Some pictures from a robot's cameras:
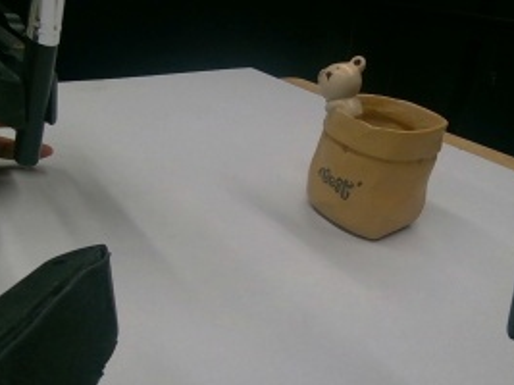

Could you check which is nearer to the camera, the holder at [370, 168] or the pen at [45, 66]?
the pen
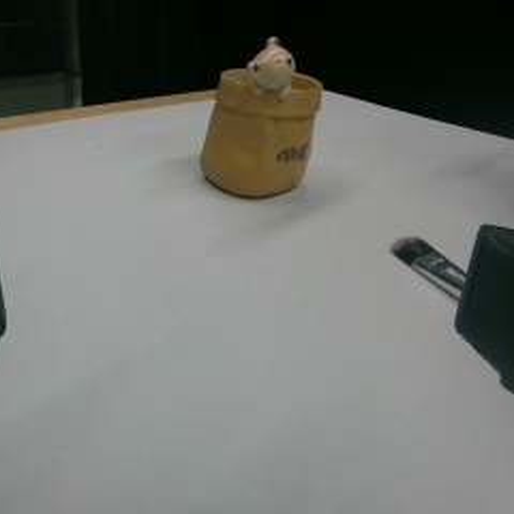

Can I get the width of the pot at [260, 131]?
approximately 76 millimetres
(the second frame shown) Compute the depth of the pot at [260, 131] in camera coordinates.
approximately 320 millimetres
